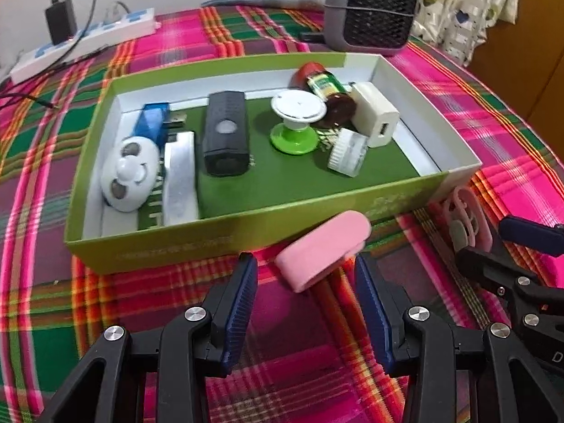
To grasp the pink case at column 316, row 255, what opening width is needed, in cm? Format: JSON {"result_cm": 2.0}
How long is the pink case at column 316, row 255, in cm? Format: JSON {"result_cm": 4.9}
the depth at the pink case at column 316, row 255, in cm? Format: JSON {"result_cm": 12.4}
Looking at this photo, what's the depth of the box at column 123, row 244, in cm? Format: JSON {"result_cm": 10.4}
